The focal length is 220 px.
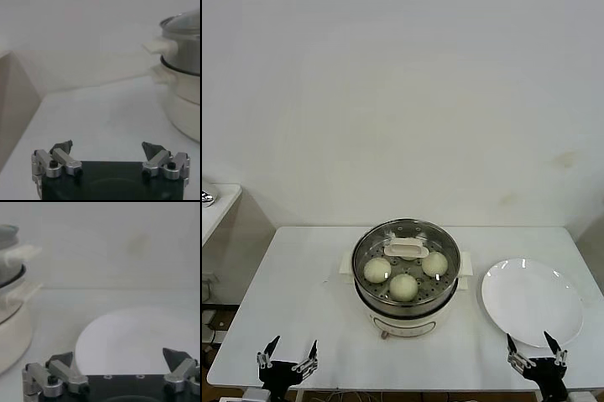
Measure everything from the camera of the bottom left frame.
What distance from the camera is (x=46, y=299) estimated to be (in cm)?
65.9

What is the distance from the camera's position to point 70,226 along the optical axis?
649 mm

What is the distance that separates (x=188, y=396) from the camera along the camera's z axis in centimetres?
14.0

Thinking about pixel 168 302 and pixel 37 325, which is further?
pixel 168 302

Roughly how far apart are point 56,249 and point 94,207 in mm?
165

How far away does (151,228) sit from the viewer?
640 millimetres

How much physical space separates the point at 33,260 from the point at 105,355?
0.43 metres

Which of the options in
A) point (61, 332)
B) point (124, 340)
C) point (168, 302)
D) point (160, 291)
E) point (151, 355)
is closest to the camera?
point (151, 355)

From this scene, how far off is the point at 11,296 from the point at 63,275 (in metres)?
0.39

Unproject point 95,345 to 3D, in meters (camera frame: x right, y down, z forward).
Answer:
(-0.008, 0.083, 0.424)

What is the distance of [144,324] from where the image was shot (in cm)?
50.0

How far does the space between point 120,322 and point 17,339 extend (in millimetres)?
216

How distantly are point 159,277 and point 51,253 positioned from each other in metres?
0.34

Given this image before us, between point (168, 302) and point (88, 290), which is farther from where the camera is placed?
point (88, 290)

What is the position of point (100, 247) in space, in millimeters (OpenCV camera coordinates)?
(2, -163, 670)

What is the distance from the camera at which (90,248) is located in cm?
67.3

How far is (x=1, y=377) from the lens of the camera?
1.234 feet

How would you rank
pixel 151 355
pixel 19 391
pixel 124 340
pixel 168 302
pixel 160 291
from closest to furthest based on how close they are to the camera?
pixel 19 391
pixel 151 355
pixel 124 340
pixel 168 302
pixel 160 291

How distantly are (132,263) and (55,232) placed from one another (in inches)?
9.74

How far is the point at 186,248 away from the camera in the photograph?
657mm

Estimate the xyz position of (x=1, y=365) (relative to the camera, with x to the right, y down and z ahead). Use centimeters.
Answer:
(-15.9, 10.3, 36.6)

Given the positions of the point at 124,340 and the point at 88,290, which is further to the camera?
the point at 88,290

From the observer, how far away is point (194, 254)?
66.4 centimetres
